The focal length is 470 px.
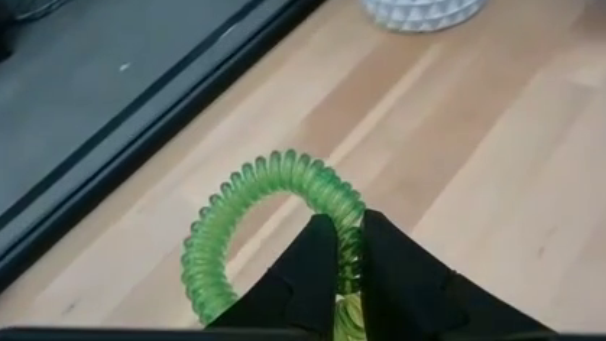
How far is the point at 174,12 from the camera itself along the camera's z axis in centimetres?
222.7

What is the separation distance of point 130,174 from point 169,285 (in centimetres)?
13.2

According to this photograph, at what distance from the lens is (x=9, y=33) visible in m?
2.498

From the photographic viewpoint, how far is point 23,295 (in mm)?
378

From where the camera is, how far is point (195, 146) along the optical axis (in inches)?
17.24

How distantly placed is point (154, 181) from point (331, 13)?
266 millimetres

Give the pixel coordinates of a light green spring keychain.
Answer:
(256, 201)

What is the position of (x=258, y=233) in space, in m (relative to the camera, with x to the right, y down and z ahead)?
(-0.035, 0.048, 0.364)

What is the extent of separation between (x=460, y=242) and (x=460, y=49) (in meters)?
0.199

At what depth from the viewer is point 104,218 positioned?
409mm

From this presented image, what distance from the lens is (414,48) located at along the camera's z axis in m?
0.450

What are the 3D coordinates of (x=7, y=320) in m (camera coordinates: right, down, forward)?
(-0.236, 0.120, 0.367)

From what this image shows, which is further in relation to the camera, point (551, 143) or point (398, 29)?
point (398, 29)

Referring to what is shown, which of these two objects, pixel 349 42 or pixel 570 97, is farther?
pixel 349 42

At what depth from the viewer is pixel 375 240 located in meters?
0.089

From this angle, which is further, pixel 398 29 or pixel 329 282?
pixel 398 29

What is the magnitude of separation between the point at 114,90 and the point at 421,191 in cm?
186.0

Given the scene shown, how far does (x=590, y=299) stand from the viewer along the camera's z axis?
0.924 feet
